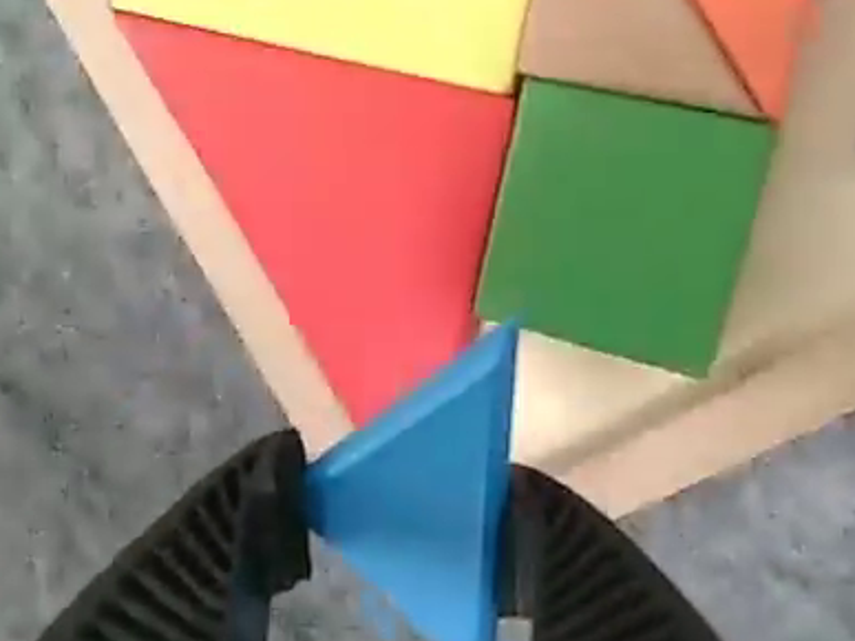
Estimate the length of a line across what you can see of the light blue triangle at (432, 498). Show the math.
Actual size ≈ 2.5 cm
Opposite edges: (304, 491), (507, 503)
Size in pixels = √((507 − 304)² + (503 − 491)²) = 203 px
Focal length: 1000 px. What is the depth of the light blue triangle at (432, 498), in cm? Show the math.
Depth = focal length × actual size / size in pixels = 1000 × 2.5 / 203 = 12.3 cm
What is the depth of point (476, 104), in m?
0.169
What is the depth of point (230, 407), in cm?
20.5
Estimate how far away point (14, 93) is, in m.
0.220
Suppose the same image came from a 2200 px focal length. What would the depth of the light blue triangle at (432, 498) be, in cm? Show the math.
Depth = focal length × actual size / size in pixels = 2200 × 2.5 / 203 = 27.1 cm
